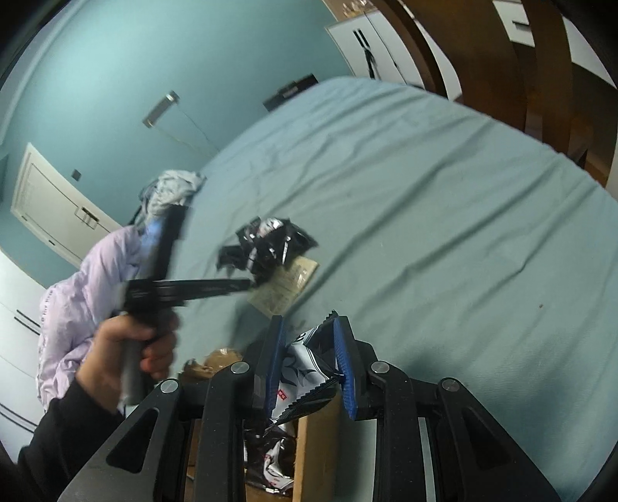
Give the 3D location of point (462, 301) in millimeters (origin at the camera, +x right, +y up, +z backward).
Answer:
(151, -39, -196)

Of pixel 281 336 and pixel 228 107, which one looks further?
pixel 228 107

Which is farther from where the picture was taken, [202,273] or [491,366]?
[202,273]

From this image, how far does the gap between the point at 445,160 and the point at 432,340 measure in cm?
25.6

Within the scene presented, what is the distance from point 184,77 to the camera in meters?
1.15

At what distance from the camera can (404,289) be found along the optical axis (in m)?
0.24

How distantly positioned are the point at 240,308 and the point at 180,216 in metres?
0.17

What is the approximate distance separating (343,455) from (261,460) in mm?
85

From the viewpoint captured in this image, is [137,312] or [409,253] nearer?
[137,312]

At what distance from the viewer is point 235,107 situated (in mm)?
1425

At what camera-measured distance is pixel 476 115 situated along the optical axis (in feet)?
0.98

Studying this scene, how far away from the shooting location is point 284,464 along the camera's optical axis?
176 millimetres

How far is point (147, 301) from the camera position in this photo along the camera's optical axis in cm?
18.6

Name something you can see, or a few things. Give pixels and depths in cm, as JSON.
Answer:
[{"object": "cardboard box", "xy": [309, 436], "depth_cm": 15.7}, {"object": "white packet", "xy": [301, 371], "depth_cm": 10.4}]

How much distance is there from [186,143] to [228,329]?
68.55 inches

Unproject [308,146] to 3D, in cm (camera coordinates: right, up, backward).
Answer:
(-0.1, 26.3, -50.0)

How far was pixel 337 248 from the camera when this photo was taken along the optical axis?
31.3 centimetres

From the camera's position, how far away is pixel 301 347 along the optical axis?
11.5 cm
